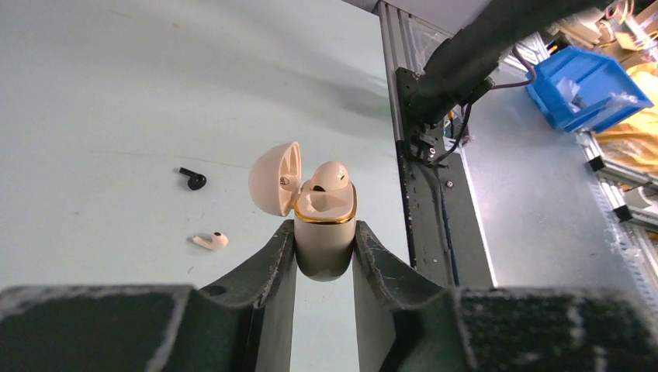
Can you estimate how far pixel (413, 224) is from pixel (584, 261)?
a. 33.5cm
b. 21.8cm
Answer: a
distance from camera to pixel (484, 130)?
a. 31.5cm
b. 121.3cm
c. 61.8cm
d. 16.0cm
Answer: c
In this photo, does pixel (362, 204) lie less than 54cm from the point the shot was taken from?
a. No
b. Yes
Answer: b
